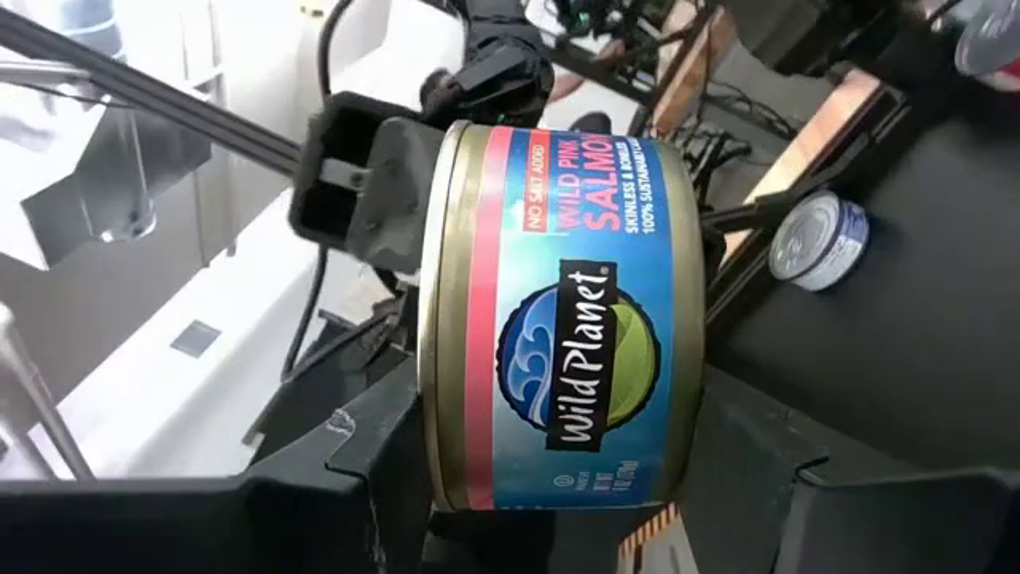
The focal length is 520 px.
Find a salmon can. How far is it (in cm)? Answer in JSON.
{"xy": [558, 318], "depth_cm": 7.8}
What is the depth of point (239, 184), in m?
2.989
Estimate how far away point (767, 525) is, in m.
0.065
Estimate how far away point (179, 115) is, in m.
0.517
